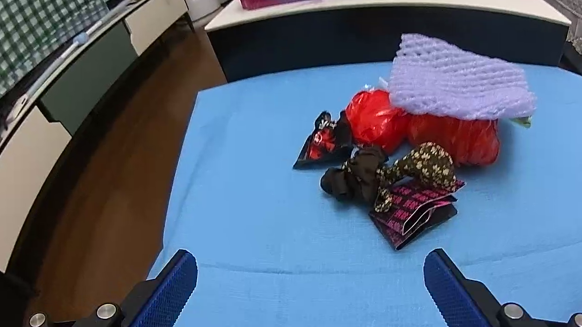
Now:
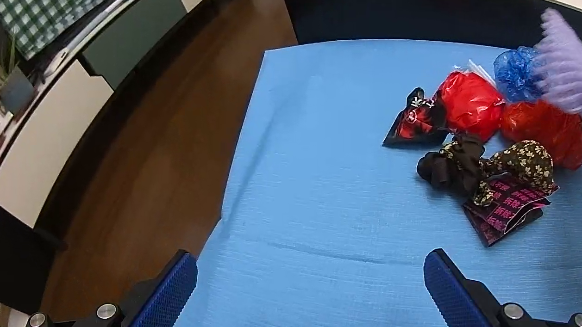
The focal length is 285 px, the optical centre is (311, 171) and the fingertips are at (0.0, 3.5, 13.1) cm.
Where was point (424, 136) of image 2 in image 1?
[329, 154]
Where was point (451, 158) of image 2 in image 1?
[349, 171]
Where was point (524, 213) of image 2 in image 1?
[423, 213]
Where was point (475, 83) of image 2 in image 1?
[379, 98]
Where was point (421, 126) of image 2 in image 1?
[325, 146]
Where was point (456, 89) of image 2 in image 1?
[361, 107]
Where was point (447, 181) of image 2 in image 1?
[347, 193]
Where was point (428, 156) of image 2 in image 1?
[328, 172]
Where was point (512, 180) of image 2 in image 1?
[416, 183]
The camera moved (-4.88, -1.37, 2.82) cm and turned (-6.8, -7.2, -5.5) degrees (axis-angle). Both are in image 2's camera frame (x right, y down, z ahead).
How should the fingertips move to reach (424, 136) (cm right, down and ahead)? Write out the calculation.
Same point in image 1: (329, 154)
Lens distortion: too large to triangulate
Depth ≈ 25.3 cm
Right of the camera ≈ 10.6 cm
Down from the camera ≈ -3.3 cm
Offset = (right, down, depth) - fingertips = (10.6, -3.3, 25.3) - (0.0, 3.5, 13.1) = (10.6, -6.8, 12.2) cm
Between the fingers? no
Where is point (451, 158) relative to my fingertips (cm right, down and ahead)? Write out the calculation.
Same point in image 1: (349, 171)
Lens distortion: too large to triangulate
Depth ≈ 21.0 cm
Right of the camera ≈ 11.2 cm
Down from the camera ≈ -1.1 cm
Offset = (right, down, depth) - fingertips = (11.2, -1.1, 21.0) - (0.0, 3.5, 13.1) = (11.2, -4.6, 7.9) cm
Between the fingers? no
